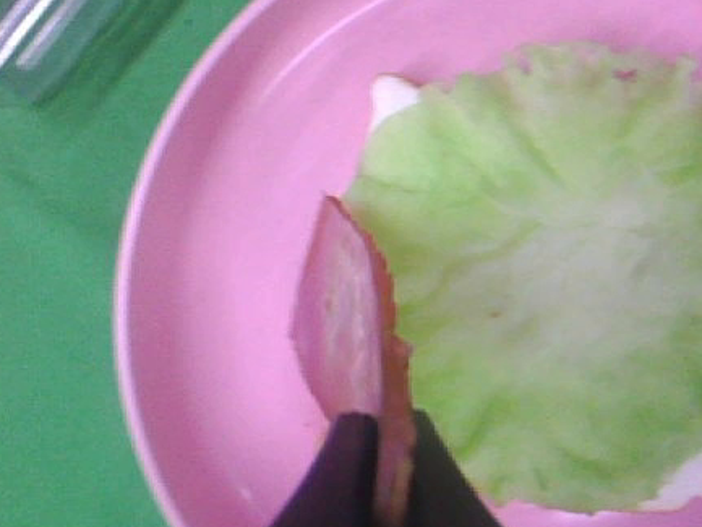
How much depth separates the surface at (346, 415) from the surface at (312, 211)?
10.7 centimetres
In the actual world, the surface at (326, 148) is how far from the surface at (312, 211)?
1.8 centimetres
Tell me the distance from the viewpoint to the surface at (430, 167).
19.9 centimetres
